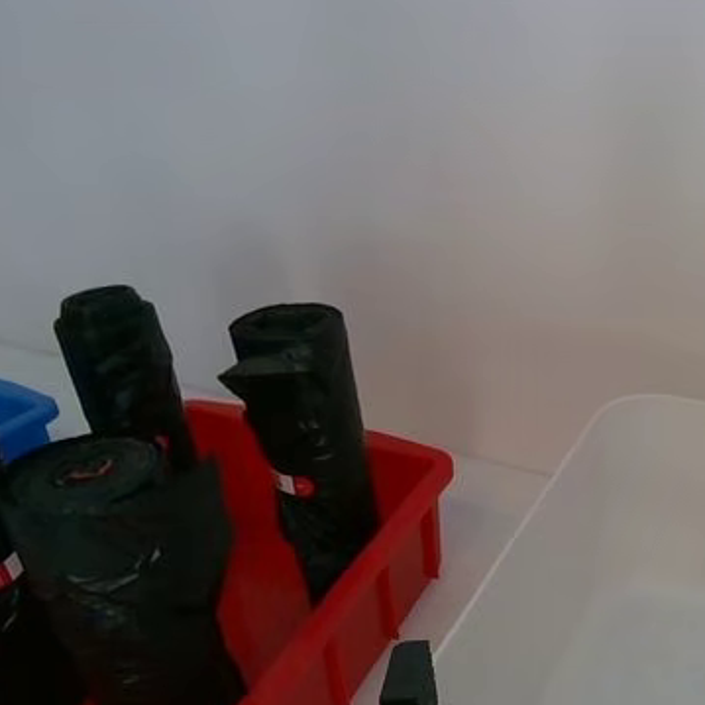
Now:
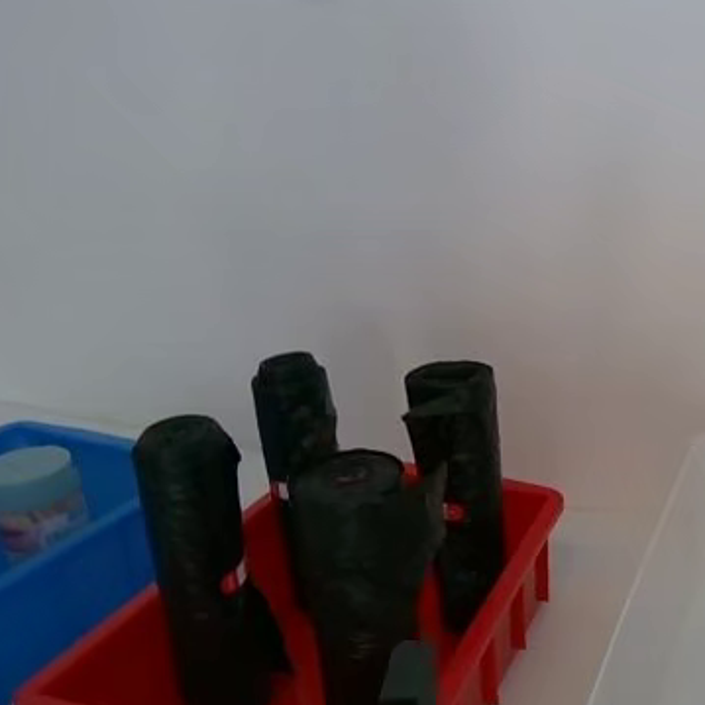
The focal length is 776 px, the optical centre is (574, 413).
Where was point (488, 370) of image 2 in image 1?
[337, 315]
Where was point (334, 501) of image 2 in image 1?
[53, 508]
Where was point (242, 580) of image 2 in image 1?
[16, 574]
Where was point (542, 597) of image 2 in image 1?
[433, 574]
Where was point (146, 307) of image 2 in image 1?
[16, 213]
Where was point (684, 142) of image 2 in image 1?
[610, 24]
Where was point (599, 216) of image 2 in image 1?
[510, 119]
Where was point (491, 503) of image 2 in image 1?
[352, 474]
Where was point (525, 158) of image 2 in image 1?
[419, 41]
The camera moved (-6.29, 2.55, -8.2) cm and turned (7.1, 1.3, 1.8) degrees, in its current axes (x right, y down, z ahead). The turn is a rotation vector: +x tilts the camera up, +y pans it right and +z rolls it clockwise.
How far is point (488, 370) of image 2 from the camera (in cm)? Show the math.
Match in image 1: (337, 315)
Lens distortion: small
With the camera's turn undone = (337, 315) rotated by (-7.1, -1.3, -1.8) degrees = (318, 419)
Disparity in x = 318 - 488 = -170 px
Pixels from centre = 318 - 574 = -256 px
Depth = (focal length × move right - pixels from centre × move ahead) / disparity = (776 × (-6.29) - (-256) × (-8.2)) / (-170) = (-4881.04 - 2099.2) / (-170) = -6980.24 / (-170) = 41.1 cm
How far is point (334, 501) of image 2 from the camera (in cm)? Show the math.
Match in image 1: (53, 508)
Lens distortion: small
With the camera's turn undone = (53, 508) rotated by (-7.1, -1.3, -1.8) degrees = (19, 627)
Disparity in x = 19 - 334 = -315 px
Pixels from centre = 19 - 574 = -555 px
Depth = (focal length × move right - pixels from centre × move ahead) / disparity = (776 × (-6.29) - (-555) × (-8.2)) / (-315) = (-4881.04 - 4551) / (-315) = -9432.04 / (-315) = 29.9 cm
